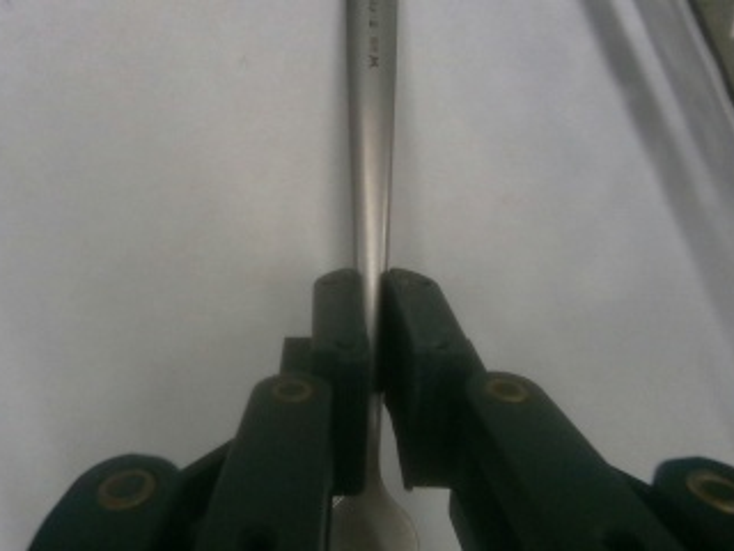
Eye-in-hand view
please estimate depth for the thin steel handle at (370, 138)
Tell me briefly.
Looking through the camera, the thin steel handle at (370, 138) is about 4.3 inches away.
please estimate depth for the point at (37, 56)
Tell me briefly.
Looking through the camera, the point at (37, 56) is about 4.7 inches away.
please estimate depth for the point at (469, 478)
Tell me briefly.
Looking through the camera, the point at (469, 478) is about 2.7 inches away.
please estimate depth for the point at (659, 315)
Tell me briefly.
Looking through the camera, the point at (659, 315) is about 5.1 inches away.
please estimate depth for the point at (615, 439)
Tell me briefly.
Looking through the camera, the point at (615, 439) is about 5.0 inches away.
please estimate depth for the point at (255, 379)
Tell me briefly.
Looking through the camera, the point at (255, 379) is about 4.7 inches away.
